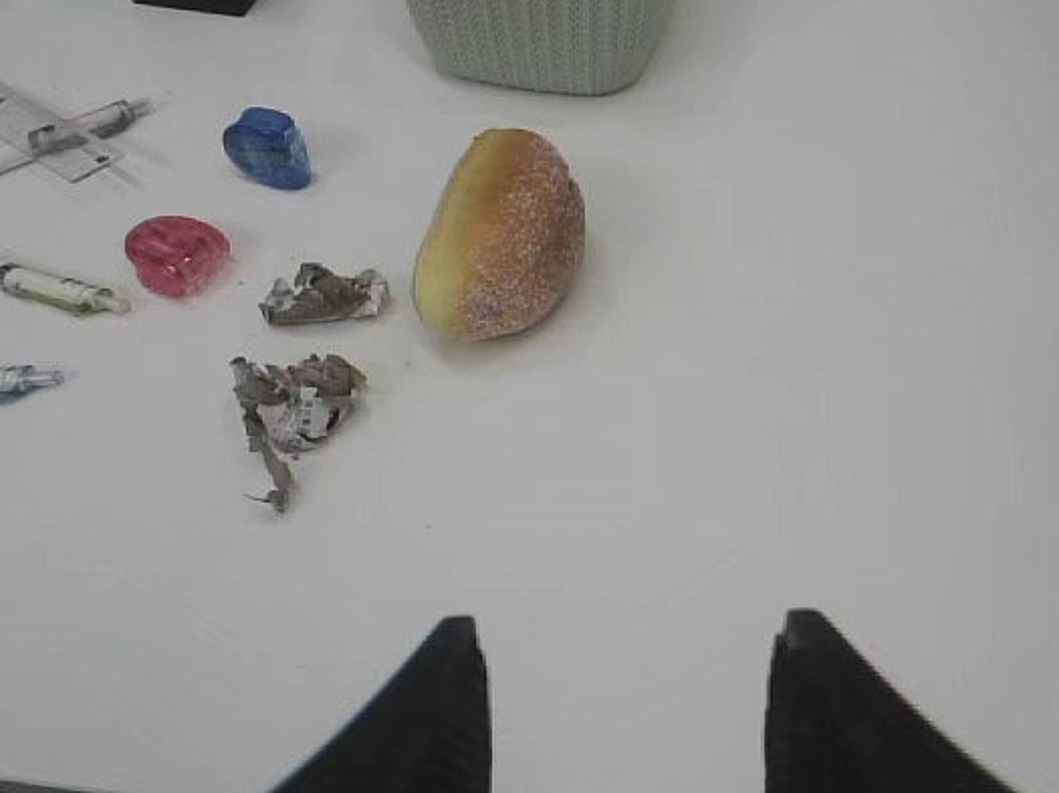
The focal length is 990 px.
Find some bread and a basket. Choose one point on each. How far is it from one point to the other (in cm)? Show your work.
Bread: pixel (503, 233), depth ~ 40.3 cm
Basket: pixel (539, 35), depth ~ 51.1 cm
Difference across the image ~ 12.3 cm
Depth difference = 51.1 - 40.3 = 10.8 cm
Distance = sqrt(difference across the image**2 + depth difference**2) = sqrt(12.3**2 + 10.8**2) = 16.4 cm
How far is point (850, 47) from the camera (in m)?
0.588
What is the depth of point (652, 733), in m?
0.336
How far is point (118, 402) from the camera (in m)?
0.414
